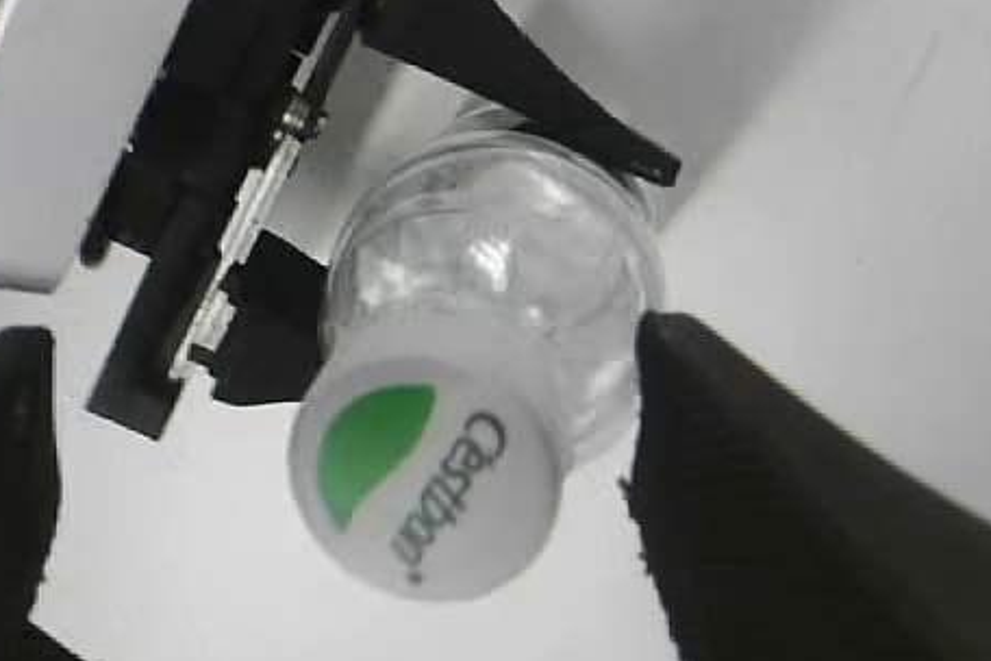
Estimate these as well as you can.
- Where is the white cap at [422, 475] left-right relative to the gripper fingers, and how far? Measure in m.
- right 0.008 m
